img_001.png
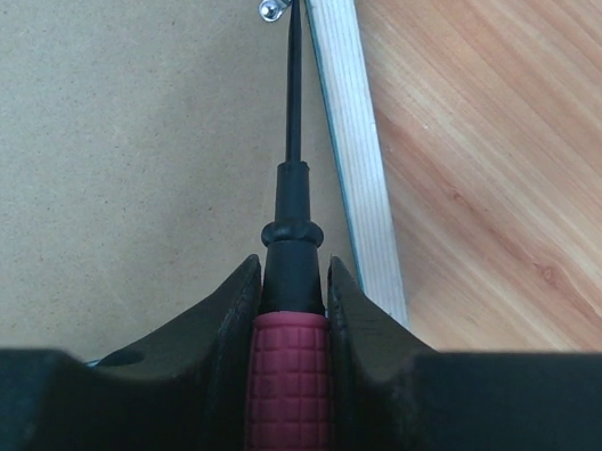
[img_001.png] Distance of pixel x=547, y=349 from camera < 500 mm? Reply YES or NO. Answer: YES
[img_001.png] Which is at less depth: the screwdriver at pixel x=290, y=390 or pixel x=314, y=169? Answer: the screwdriver at pixel x=290, y=390
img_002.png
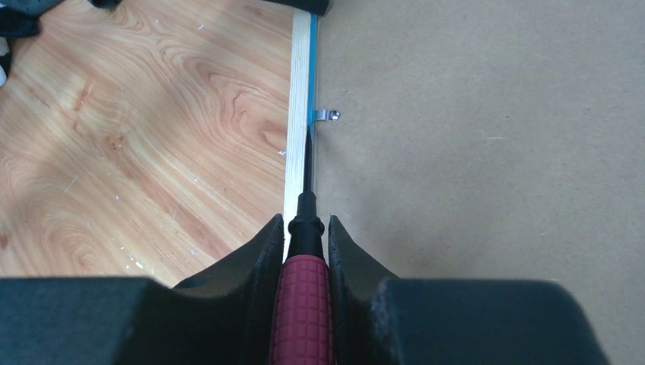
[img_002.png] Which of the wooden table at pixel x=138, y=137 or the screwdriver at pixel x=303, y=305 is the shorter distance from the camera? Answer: the screwdriver
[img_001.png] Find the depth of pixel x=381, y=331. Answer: approx. 88 mm
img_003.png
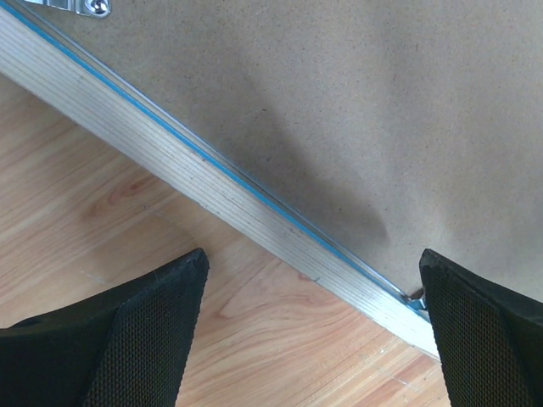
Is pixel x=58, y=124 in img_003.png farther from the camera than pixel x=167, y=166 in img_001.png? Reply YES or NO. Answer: NO
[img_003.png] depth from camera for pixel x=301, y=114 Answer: approx. 140 mm
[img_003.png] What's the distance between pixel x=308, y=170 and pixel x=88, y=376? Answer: approx. 101 mm
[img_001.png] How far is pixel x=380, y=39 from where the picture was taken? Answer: approx. 182 mm
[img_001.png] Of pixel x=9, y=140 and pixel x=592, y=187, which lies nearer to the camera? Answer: pixel x=9, y=140
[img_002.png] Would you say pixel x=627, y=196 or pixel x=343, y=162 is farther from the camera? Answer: pixel x=343, y=162
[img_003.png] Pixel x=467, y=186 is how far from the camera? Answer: approx. 166 mm
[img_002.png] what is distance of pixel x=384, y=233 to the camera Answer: approx. 188 mm
